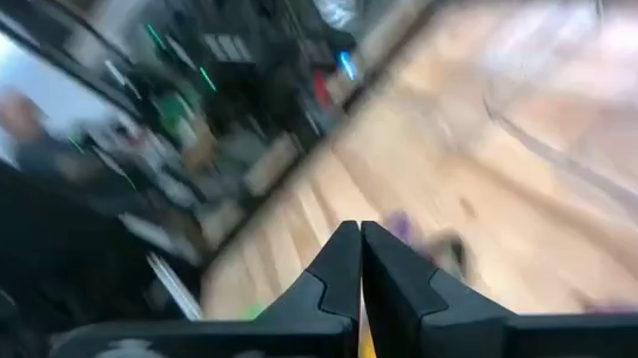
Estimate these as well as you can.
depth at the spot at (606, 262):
26.4 cm
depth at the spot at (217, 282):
71.8 cm
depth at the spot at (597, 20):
39.2 cm
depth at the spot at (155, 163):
190.0 cm
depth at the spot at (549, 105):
38.0 cm
